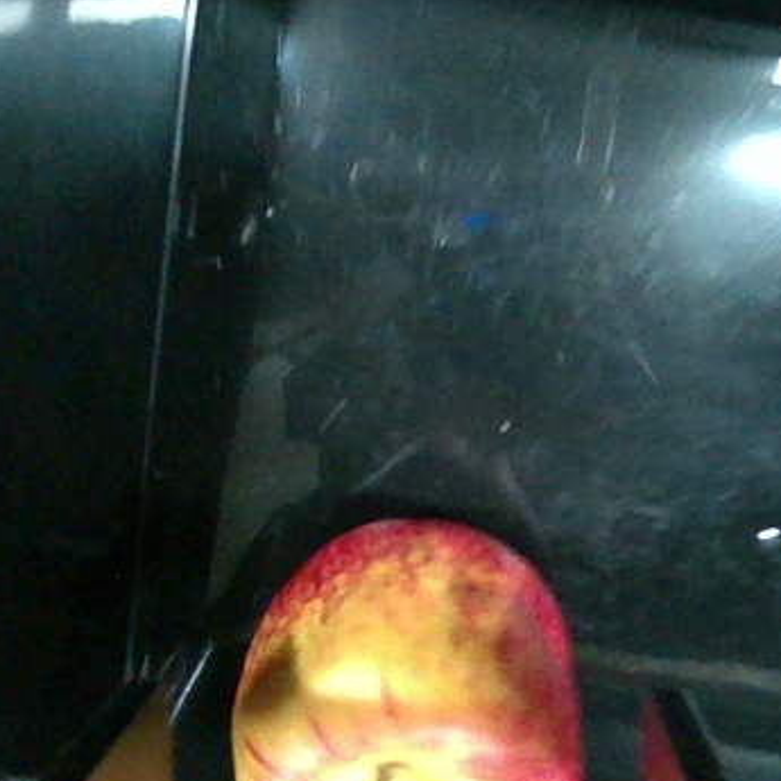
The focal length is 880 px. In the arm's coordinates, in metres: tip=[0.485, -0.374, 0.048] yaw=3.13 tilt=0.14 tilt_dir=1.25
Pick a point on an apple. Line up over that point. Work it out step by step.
Apple: at (410, 732)
Going straight down, the gripper lands at: (405, 739)
Error right in the picture ≈ 0.003 m
Error up in the picture ≈ 0.013 m
Picture right, in the arm's axes = (cos(yaw), sin(yaw)) = (cos(3.13), sin(3.13)) = (-1.000, 0.012)
Picture up, in the arm's axes = (-sin(yaw), cos(yaw)) = (-0.012, -1.000)
Move = error right × picture right + error up × picture up = 0.003 × (-1.000, 0.012) + 0.013 × (-0.012, -1.000) = (-0.003, -0.013) m
Target = tip + move = (0.485, -0.374) + (-0.003, -0.013) = (0.482, -0.387) m
Distance to move = √((-0.003)² + (-0.013)²) = 0.013 m
Already lined up (within 0.02 m)? 0.013 < 0.02, so yes
